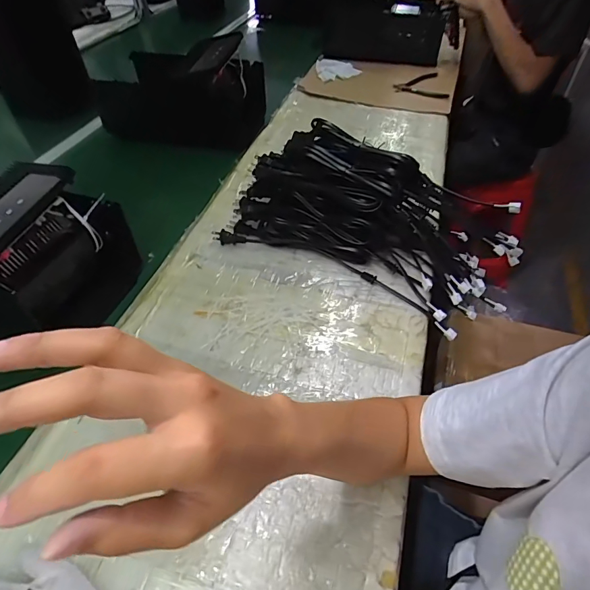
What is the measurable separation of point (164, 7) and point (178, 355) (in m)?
1.737

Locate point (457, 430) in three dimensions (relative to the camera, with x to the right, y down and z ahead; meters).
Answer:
(0.135, 0.113, 0.341)

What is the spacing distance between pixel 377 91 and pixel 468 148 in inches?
15.13

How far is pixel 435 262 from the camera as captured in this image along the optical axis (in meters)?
0.668

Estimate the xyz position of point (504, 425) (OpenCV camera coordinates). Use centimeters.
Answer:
(15.8, 9.8, 30.9)

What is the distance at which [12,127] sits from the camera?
1.224m

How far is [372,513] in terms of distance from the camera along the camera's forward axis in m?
0.416

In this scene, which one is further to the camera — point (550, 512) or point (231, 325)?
point (231, 325)

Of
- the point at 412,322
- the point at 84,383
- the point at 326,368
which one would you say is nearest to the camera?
the point at 84,383

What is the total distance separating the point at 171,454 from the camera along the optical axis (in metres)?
0.162

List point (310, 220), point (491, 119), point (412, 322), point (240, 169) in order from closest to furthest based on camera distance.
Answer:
point (412, 322) → point (310, 220) → point (240, 169) → point (491, 119)

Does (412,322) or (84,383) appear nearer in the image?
(84,383)

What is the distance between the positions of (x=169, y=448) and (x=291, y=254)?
0.532m

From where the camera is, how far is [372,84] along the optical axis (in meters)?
1.122

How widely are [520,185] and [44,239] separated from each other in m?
1.403

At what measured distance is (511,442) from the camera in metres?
0.303

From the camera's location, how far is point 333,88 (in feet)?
3.654

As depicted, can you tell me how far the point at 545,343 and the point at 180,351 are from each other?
0.783 meters

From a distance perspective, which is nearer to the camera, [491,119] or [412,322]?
[412,322]

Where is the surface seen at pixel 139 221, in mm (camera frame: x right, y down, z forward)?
(-427, -201, 1125)

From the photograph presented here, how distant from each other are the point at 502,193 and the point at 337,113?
694 mm

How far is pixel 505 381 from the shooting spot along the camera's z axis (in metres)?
0.332

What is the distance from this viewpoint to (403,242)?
673 mm
